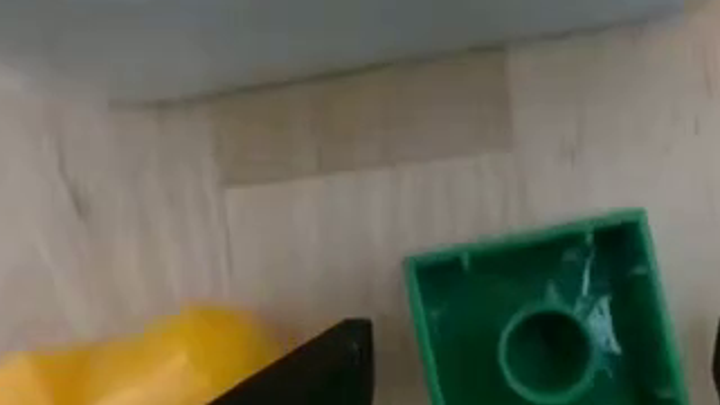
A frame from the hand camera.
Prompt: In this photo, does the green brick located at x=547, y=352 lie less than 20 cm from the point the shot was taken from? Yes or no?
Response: yes

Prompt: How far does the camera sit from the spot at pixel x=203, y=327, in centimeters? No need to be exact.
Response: From where the picture was taken, the spot at pixel x=203, y=327 is about 9 cm away.

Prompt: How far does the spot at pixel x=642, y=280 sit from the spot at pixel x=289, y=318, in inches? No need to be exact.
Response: From the spot at pixel x=289, y=318 to the spot at pixel x=642, y=280 it is 2 in.

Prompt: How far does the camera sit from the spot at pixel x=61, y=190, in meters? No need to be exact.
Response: The range from the camera to the spot at pixel x=61, y=190 is 0.13 m.

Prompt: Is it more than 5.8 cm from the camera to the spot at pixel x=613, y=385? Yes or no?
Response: yes

